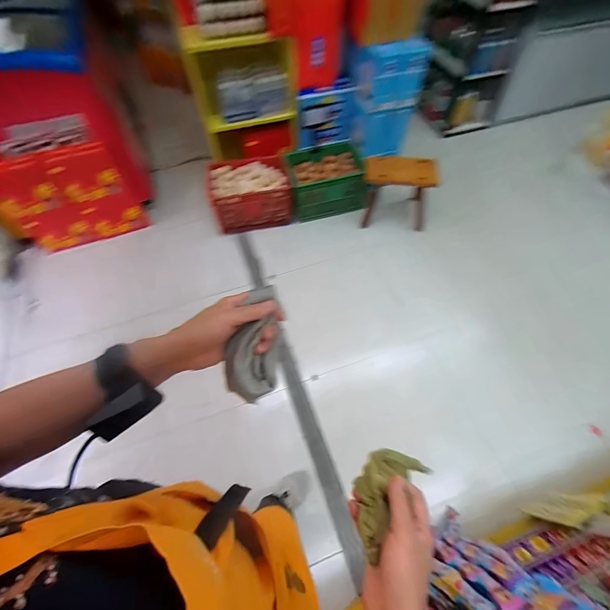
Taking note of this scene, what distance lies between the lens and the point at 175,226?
1823 millimetres

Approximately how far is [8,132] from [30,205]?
12.91 inches

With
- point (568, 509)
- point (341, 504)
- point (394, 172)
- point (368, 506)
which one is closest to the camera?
point (368, 506)

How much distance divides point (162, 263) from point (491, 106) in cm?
246.2

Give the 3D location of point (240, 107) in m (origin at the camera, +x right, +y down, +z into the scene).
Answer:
(-0.319, -0.980, 1.524)

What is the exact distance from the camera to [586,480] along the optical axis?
118.4 cm

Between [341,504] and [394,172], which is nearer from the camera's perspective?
[341,504]

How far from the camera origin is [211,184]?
1.74m

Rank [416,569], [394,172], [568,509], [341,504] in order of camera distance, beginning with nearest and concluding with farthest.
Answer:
[416,569], [568,509], [341,504], [394,172]

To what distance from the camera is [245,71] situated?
1530 millimetres

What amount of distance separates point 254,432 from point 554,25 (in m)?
2.80

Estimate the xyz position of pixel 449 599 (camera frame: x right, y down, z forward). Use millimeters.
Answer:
(346, 708, 736)

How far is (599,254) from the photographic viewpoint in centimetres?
187.1

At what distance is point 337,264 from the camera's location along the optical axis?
6.417 feet

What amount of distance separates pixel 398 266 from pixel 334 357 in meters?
0.69

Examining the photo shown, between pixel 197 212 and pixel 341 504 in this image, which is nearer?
pixel 341 504

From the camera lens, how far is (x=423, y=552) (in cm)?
30.2

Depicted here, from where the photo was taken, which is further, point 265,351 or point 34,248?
point 34,248

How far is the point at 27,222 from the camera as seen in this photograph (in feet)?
5.22

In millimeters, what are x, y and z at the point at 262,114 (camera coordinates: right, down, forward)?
(-219, -992, 1595)

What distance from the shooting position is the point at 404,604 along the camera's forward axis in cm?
26.9

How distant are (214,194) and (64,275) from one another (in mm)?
958

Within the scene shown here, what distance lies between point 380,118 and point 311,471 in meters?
1.72
